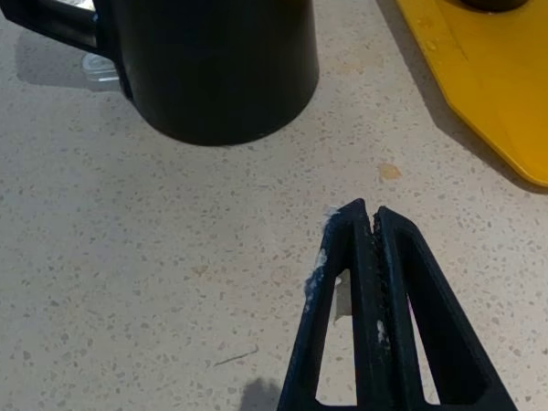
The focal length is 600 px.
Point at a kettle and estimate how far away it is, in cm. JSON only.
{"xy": [205, 21], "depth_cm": 31.4}
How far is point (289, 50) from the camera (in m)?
0.362
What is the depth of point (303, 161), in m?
0.389
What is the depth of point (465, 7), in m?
0.457
